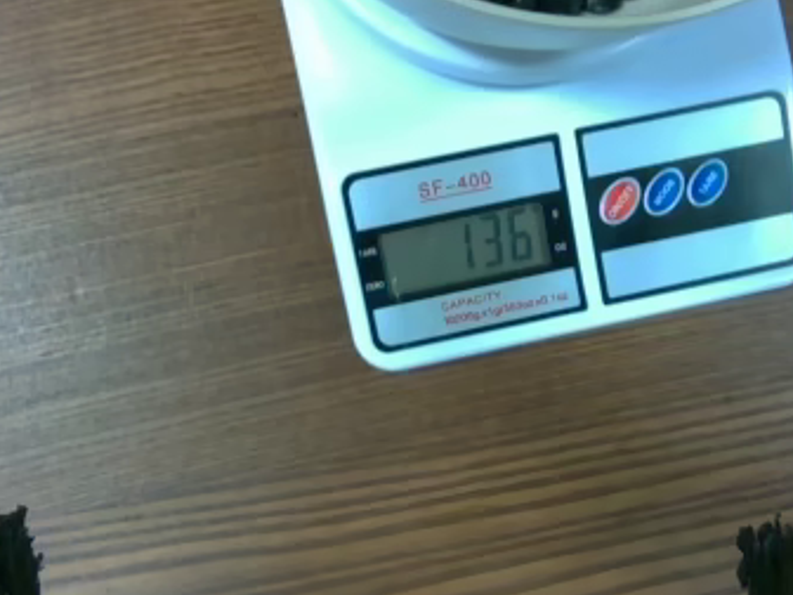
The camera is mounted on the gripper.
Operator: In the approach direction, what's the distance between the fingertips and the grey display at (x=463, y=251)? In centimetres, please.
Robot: Around 14.6 centimetres.
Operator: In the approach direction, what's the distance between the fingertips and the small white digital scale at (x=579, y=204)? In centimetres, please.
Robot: Around 15.4 centimetres.
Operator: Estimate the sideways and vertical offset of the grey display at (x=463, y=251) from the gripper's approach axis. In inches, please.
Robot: Right: 0.7 inches; down: 0.8 inches.
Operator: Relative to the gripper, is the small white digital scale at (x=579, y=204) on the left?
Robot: Nope.
